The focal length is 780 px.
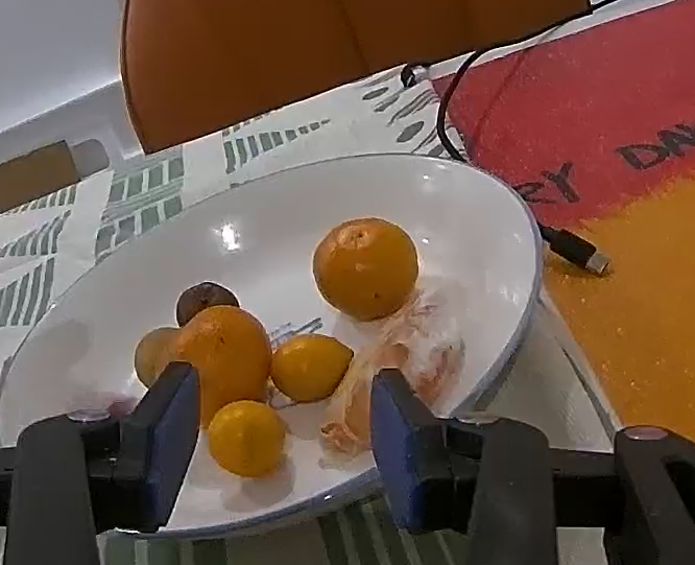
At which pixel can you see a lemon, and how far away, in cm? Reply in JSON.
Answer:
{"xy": [307, 366], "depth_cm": 25.9}

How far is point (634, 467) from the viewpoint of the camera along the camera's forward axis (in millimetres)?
85

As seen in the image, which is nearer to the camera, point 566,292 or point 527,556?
point 527,556

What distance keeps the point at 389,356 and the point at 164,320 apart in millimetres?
127

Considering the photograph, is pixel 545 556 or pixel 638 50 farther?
pixel 638 50

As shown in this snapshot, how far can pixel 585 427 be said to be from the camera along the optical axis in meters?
0.21

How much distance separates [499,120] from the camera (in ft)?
1.41

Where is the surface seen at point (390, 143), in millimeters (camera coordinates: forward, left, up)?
(427, -24, 76)

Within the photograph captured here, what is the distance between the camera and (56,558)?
6.4 centimetres

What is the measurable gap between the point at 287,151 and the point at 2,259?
200mm

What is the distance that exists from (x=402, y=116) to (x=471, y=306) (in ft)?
0.69

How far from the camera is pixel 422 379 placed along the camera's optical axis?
0.790ft

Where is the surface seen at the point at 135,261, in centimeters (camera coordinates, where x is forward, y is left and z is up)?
(34.2, 9.5, 0.9)

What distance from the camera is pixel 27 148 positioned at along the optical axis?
1.67 m

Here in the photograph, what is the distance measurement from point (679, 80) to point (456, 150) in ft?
0.47

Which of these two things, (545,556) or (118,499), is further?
(118,499)

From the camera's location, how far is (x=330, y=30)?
775 millimetres

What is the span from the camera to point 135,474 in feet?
0.31
